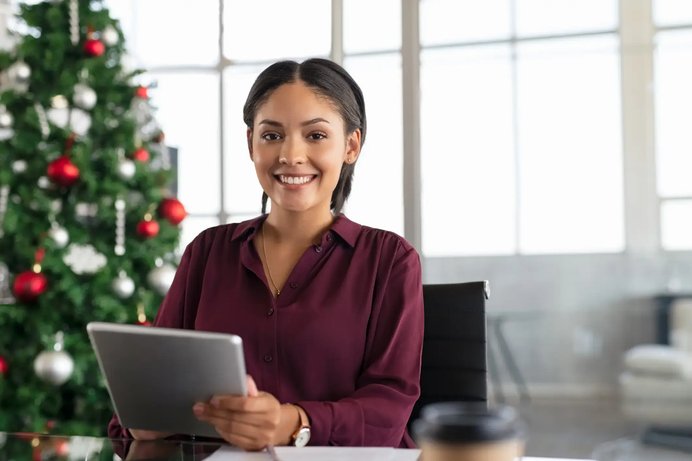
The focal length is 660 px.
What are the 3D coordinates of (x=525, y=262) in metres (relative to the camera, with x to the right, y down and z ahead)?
(0.95, 0.17, 3.52)

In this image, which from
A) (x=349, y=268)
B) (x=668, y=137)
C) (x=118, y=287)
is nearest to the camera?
(x=349, y=268)

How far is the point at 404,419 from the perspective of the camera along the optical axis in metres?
1.22

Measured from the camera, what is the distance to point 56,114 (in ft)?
9.27

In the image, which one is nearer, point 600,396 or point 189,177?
point 600,396

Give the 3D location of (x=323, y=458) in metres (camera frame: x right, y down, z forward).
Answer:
(-0.03, 0.31, 0.91)

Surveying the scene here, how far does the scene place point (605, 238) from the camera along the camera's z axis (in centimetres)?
338

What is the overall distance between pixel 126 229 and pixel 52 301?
0.42 metres

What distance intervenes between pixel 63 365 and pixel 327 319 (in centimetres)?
164

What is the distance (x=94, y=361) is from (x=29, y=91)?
3.88ft

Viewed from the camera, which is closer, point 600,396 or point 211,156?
point 600,396

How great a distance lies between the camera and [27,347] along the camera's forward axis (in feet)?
8.82

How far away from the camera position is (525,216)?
352 centimetres

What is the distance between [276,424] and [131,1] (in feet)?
12.8

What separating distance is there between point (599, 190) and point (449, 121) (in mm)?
867

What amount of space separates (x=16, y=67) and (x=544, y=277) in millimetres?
2688

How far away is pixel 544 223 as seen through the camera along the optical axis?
349 centimetres

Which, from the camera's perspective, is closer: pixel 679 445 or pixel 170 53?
pixel 679 445

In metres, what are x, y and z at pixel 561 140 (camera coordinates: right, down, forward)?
(1.12, -0.47, 3.46)

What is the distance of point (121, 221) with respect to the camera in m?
2.80

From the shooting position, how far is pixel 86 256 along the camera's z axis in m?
2.83

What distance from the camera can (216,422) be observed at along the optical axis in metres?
0.95

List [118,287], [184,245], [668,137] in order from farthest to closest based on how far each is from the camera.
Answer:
1. [184,245]
2. [668,137]
3. [118,287]
